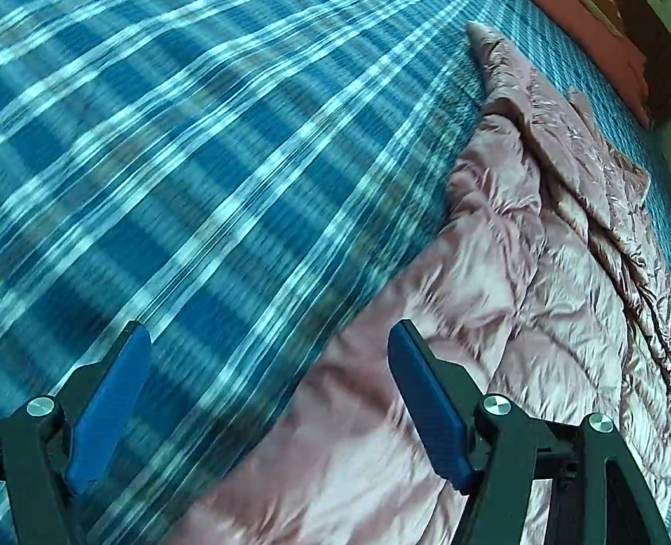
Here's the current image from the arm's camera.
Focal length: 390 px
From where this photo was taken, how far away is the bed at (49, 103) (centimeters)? 12.1
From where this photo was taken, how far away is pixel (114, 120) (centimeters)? 13.5
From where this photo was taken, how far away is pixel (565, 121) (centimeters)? 31.1
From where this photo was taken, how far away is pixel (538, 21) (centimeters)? 72.1
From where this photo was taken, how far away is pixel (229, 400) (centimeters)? 12.8
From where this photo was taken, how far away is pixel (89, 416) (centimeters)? 6.6
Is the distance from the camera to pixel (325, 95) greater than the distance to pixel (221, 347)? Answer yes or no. yes
